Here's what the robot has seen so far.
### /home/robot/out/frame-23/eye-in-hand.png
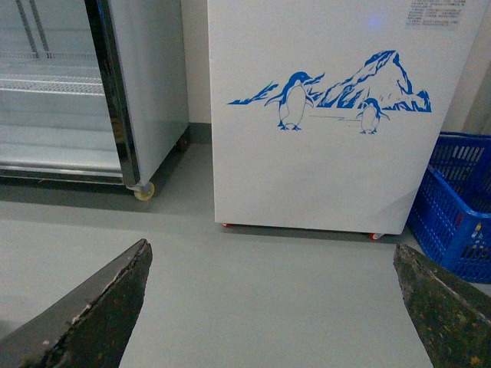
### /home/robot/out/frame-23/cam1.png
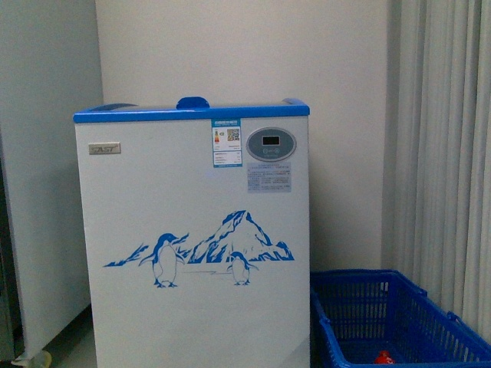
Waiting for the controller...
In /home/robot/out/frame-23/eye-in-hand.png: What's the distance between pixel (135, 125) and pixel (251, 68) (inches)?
~13.4 inches
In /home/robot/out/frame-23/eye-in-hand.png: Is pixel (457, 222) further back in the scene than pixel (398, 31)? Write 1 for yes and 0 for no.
1
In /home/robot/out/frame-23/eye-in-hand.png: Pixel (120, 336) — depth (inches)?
~3.2 inches
